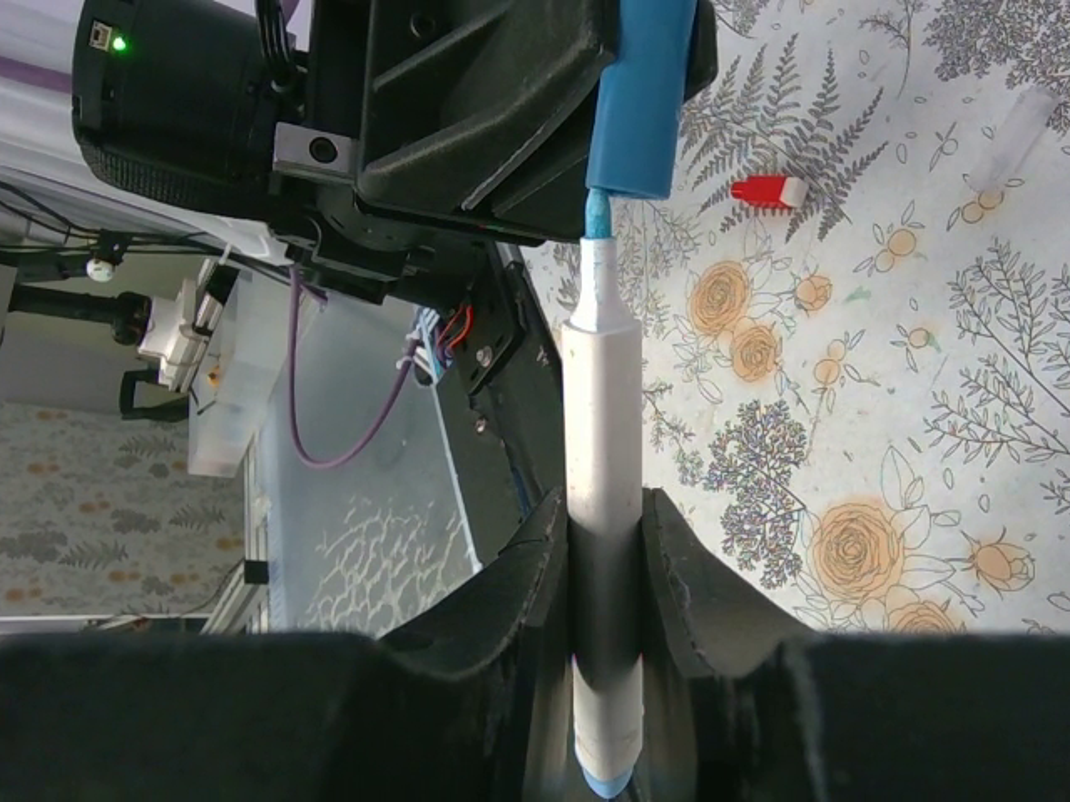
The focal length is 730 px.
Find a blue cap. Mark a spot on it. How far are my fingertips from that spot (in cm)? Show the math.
Where the fingertips would meet: pixel (609, 498), depth: about 14.9 cm
Blue cap: pixel (644, 79), depth: about 10.2 cm
Forward = object depth - fingertip depth = 10.2 - 14.9 = -4.7 cm
Right of the fingertips: about 0.5 cm
Down from the fingertips: about -6.5 cm
Straight-line distance = sqrt(forward^2 + right^2 + down^2) = sqrt((-4.7)^2 + 0.5^2 + (-6.5)^2) = 8.0 cm
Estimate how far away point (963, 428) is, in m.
0.265
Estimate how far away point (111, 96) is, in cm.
20.5
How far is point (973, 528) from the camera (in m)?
0.255
